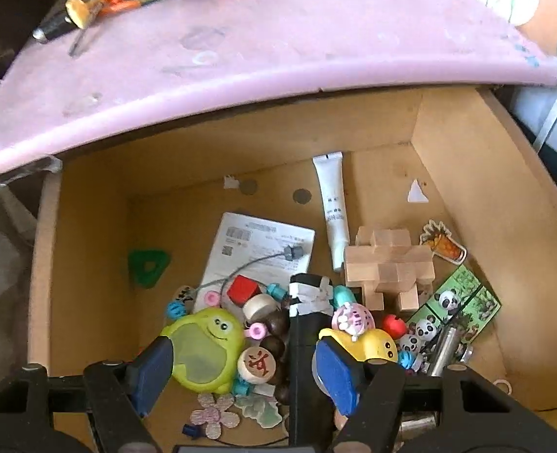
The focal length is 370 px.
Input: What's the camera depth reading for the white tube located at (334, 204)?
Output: 361 mm
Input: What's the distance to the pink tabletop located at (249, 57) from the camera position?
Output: 208 mm
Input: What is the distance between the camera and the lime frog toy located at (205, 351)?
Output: 251 mm
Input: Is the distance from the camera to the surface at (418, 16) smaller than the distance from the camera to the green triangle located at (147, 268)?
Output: Yes
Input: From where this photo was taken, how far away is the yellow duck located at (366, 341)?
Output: 243 mm
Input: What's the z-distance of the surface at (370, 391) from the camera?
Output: 81 mm
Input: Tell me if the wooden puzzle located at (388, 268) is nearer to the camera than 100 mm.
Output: No
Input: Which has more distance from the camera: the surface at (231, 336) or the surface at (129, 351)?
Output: The surface at (129, 351)
